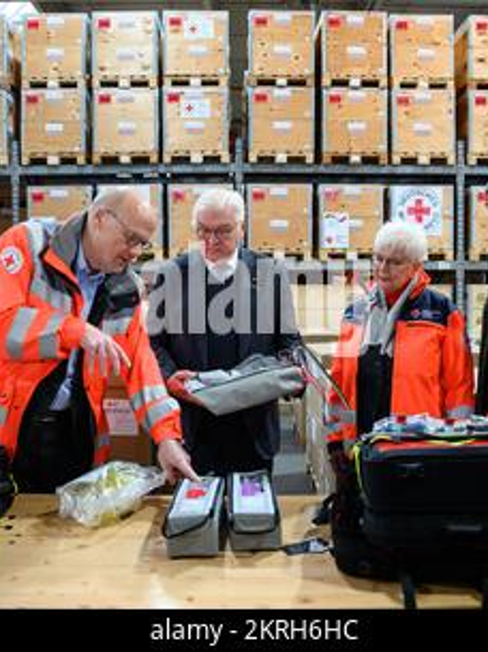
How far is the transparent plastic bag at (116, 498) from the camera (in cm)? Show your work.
Edge pixels: (61, 518), (157, 468)
Physical span ≈ 32.3 cm
Span in pixels = sqrt((157 - 61)^2 + (518 - 468)^2) = 108 px
Focal length ≈ 660 px
Distance = focal length * physical span / span in pixels = 660 * 32.3 / 108 = 197.4 cm
